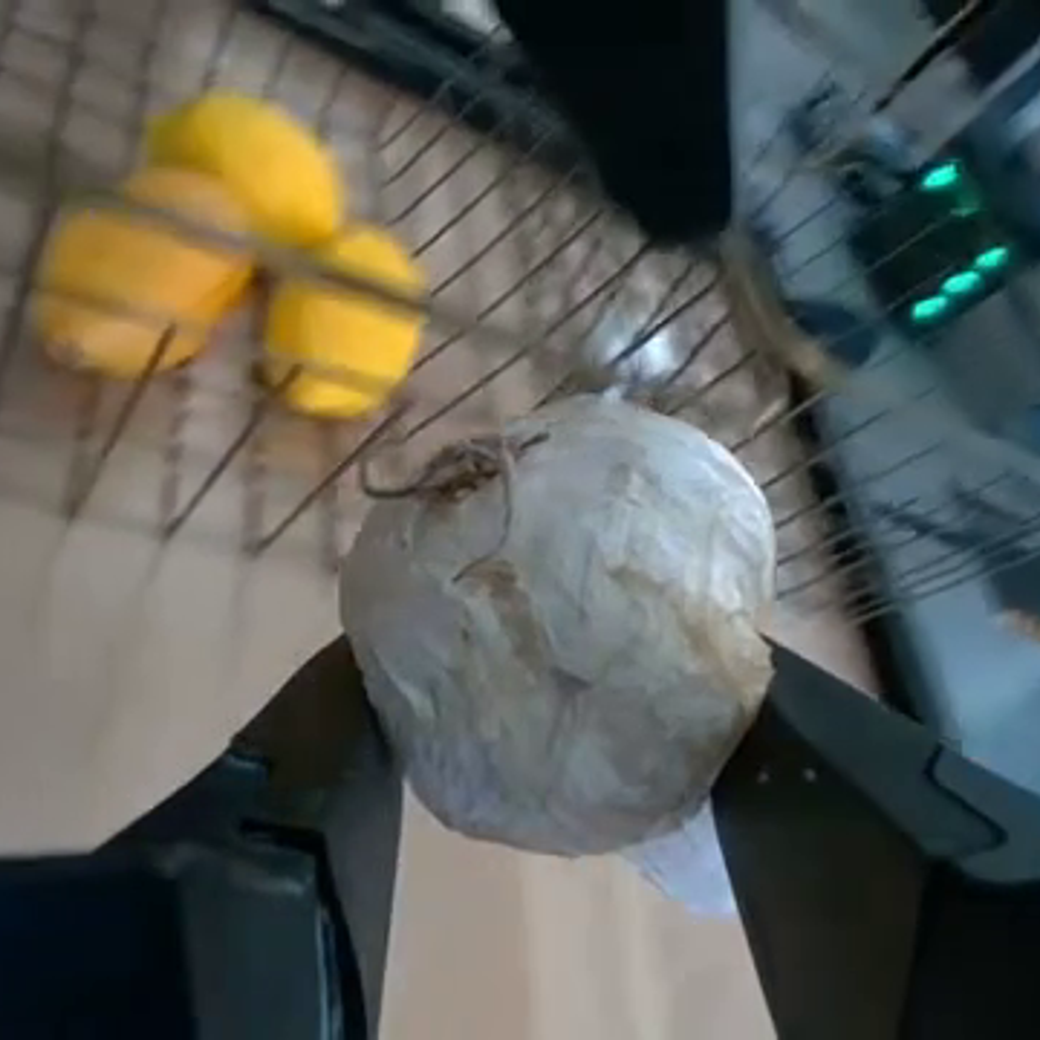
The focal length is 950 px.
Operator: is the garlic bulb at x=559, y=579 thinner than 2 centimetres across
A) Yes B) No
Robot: B) No
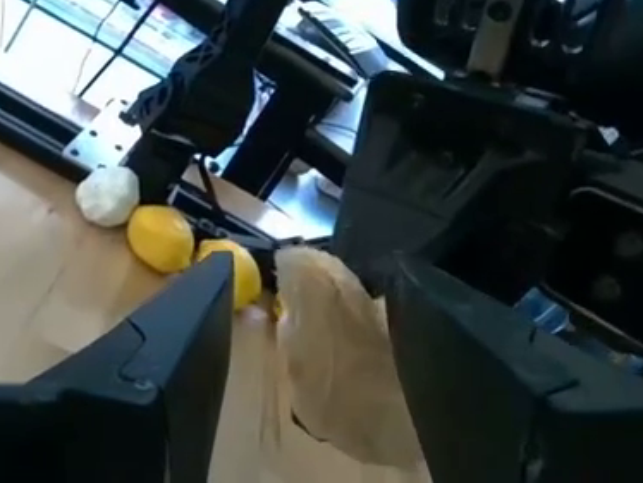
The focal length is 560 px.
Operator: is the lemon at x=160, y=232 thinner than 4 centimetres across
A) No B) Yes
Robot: A) No
